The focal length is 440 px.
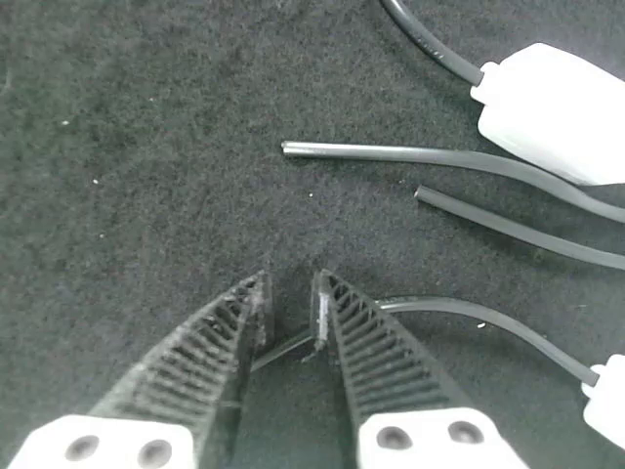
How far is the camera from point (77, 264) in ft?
0.477

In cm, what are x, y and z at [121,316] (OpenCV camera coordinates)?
(-6.2, 2.9, 14.8)

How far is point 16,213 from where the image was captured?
14.2 centimetres

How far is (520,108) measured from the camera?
0.501 ft

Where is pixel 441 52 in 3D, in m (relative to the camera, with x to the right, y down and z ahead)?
(0.046, -0.060, 0.152)

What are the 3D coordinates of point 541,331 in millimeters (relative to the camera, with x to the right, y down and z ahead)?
(88, 39, 168)

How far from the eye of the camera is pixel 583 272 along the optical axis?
0.170 metres

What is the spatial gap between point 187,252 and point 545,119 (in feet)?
0.429

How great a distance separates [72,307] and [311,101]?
105 millimetres

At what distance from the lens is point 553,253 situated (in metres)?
0.167

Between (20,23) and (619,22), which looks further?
(619,22)

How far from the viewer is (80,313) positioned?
0.146 m

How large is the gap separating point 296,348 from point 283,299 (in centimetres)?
1.7

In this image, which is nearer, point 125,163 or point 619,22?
point 125,163

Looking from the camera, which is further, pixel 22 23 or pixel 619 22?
pixel 619 22

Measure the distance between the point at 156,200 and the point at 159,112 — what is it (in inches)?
1.16

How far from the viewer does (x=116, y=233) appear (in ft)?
0.482

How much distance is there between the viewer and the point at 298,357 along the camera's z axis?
0.153 m

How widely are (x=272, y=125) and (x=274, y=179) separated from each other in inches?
0.73

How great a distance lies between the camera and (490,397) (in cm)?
16.5

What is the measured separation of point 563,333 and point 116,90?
0.599 ft
